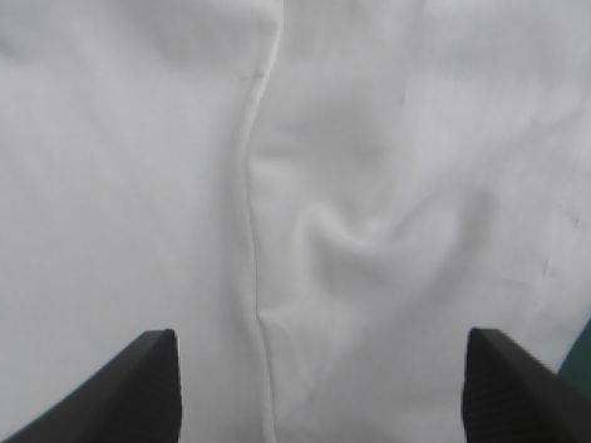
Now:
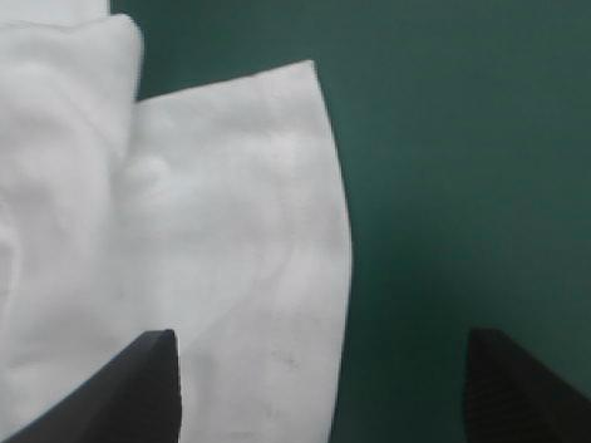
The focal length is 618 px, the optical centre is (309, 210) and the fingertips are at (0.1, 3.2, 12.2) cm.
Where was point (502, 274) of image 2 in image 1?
out of view
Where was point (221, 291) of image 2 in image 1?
[492, 126]
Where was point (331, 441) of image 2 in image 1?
out of view
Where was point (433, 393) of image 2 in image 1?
out of view
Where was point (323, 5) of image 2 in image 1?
out of view
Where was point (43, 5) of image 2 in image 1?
out of view
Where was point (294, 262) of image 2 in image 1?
out of view
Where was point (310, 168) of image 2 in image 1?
out of view
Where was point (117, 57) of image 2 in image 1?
out of view
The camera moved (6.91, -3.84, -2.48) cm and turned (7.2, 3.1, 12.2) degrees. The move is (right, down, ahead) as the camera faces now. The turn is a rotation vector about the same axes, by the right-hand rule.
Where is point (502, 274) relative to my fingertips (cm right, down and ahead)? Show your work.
Same point in image 1: out of view, so can't triangulate
Depth ≈ 19.3 cm
Right of the camera = (x − centre x) × depth / focal length = (502 − 309) × 19.3 / 618 = 6.0 cm
Down from the camera = (y − centre y) × depth / focal length = (274 − 210) × 19.3 / 618 = 2.0 cm
Offset = (right, down, depth) − fingertips = (6.0, 2.0, 19.3) − (0.1, 3.2, 12.2) = (5.9, -1.2, 7.1) cm
Is that point where the fingertips would close? no
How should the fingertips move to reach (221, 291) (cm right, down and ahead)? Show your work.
Same point in image 1: (492, 126)
Lens distortion: small
Without the rotation = (492, 126) rotated by (-7.2, -3.1, -12.2) degrees = (441, 172)
Parallax in x = 441 − 221 = 220 px
Pixels from centre = 441 − 309 = 132 px
Depth = (focal length × move right − pixels from centre × move ahead) / parallax = (618 × 6.91 − 132 × (-2.48)) / 220 = (4270.38 − (-327.36)) / 220 = 4597.74 / 220 = 20.9 cm
Right of the camera = (x − centre x) × depth / focal length = (221 − 309) × 20.9 / 618 = -3.0 cm
Down from the camera = (y − centre y) × depth / focal length = (291 − 210) × 20.9 / 618 = 2.7 cm
Offset = (right, down, depth) − fingertips = (-3.0, 2.7, 20.9) − (0.1, 3.2, 12.2) = (-3.1, -0.5, 8.7) cm
Is that point where the fingertips would close? no
